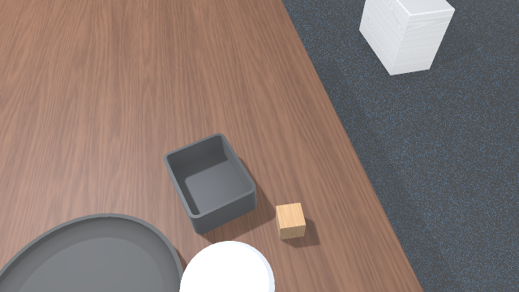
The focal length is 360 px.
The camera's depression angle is 51°.
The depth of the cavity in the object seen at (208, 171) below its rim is 1.3 inches.
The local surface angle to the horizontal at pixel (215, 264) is 0°.
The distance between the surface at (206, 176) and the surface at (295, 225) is 5.3 inches.
